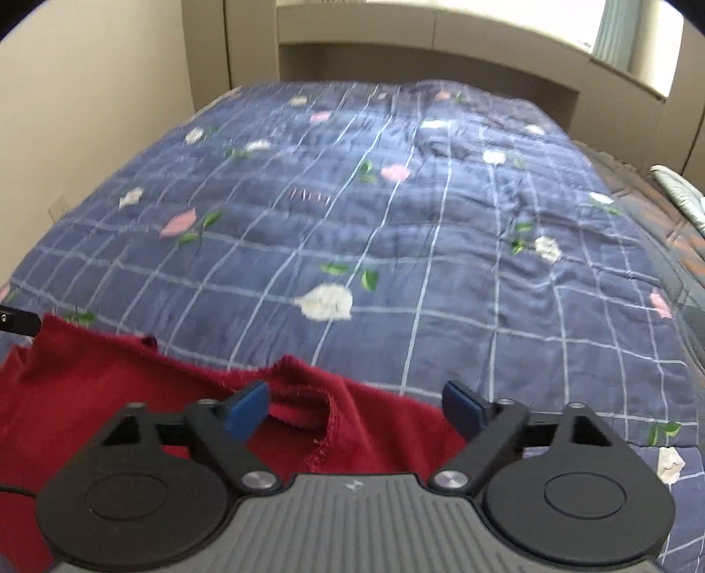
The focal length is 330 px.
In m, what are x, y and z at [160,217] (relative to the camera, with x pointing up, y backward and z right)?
(0.117, -0.362, -0.257)

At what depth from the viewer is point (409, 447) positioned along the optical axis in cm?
18.0

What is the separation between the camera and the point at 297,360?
8.65 inches

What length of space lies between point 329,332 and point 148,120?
157.6 cm

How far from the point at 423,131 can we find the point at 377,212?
1.015ft

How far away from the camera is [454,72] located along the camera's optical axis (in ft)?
4.352

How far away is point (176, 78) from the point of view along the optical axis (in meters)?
1.174

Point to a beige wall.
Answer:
(88, 110)

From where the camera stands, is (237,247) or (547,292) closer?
(547,292)

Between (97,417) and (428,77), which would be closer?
(97,417)

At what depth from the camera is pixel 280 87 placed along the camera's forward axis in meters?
0.799

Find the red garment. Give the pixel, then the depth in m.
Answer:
(110,396), 0.191 m

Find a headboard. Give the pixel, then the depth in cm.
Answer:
(418, 57), 129.0 cm

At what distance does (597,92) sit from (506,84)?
56.4 centimetres

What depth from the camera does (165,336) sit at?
252 mm

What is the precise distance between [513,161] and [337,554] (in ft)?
1.922

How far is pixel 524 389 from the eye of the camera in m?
0.216

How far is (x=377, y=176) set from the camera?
428 millimetres

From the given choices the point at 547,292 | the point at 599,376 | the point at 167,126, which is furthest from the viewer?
the point at 167,126

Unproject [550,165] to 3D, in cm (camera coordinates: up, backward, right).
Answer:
(25.5, -47.6, 35.0)
